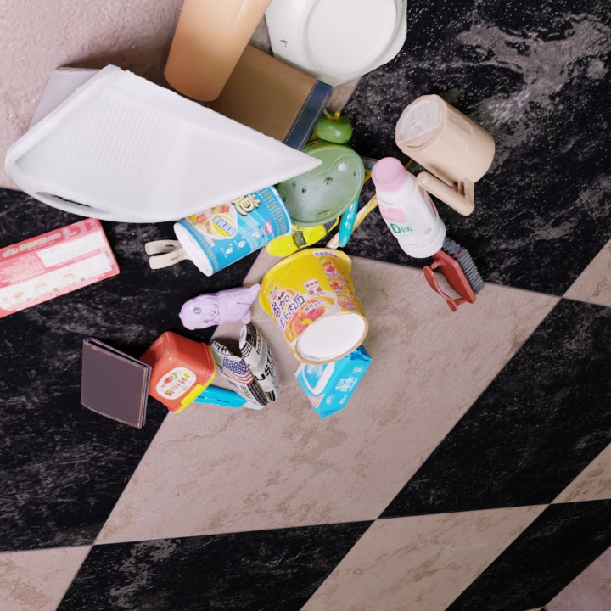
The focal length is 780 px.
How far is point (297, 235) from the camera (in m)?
0.997
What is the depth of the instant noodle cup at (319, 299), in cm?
106.4
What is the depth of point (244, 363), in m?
1.104
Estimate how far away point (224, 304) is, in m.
1.020
